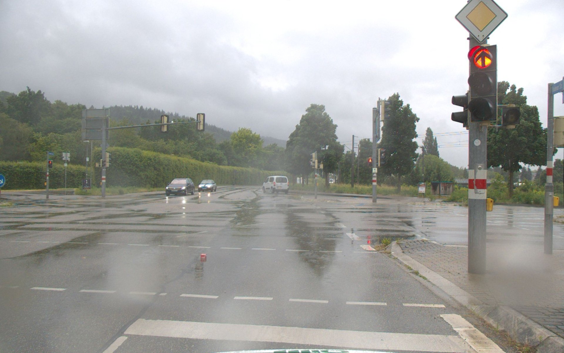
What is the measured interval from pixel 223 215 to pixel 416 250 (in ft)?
34.7

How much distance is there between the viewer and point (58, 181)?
52.4m

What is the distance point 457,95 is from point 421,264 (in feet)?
9.20

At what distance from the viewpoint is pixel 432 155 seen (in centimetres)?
786

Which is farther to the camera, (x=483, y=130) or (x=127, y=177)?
(x=127, y=177)

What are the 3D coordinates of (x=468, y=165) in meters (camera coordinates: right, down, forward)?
(2.93, -0.12, 7.63)

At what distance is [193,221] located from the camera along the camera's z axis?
15.8 meters

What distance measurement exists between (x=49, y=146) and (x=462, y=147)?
8187 centimetres

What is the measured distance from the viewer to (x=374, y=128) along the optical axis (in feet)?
104

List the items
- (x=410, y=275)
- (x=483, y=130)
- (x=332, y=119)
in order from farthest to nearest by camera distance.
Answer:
(x=332, y=119) → (x=483, y=130) → (x=410, y=275)

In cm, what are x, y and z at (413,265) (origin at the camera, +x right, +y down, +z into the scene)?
(220, 152, 824)

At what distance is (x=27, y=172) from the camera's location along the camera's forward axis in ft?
155

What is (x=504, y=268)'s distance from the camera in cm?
791

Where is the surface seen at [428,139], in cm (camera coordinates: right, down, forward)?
(240, -55, 803)

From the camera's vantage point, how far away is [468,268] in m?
7.82

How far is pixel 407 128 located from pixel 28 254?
39685 mm

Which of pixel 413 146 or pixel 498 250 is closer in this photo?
pixel 498 250

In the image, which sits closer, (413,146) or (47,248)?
(47,248)

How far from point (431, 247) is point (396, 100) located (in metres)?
36.1

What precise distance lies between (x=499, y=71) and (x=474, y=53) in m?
0.52

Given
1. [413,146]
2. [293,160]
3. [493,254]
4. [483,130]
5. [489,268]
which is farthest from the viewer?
[293,160]

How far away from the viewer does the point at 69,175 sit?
179ft

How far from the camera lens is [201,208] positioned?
908 inches
